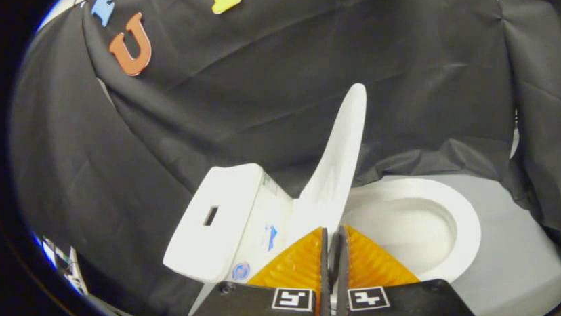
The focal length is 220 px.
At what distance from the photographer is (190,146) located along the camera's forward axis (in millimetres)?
1260

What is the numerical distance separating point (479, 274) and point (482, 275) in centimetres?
1.5

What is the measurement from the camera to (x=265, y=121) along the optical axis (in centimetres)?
103.6

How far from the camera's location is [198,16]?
2.215 ft

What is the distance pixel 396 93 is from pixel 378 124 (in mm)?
190

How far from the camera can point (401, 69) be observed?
683mm

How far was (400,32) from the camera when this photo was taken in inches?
22.41

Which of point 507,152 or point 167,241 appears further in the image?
point 167,241

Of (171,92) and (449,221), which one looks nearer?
(449,221)

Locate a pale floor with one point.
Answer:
(525, 261)

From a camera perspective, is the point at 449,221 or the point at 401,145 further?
the point at 401,145

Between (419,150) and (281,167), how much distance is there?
0.754 m

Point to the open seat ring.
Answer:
(461, 220)

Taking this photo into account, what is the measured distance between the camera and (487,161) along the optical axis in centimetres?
68.1

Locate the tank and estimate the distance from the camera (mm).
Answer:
(214, 220), 477 mm

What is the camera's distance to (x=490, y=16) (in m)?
0.299

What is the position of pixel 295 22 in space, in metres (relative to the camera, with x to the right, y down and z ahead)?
(0.018, -0.557, 0.644)

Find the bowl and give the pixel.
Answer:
(414, 227)

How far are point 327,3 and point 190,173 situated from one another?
1289mm

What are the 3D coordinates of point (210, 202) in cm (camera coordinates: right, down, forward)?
(-18.9, 13.3, 54.3)

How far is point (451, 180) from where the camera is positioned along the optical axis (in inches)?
31.79
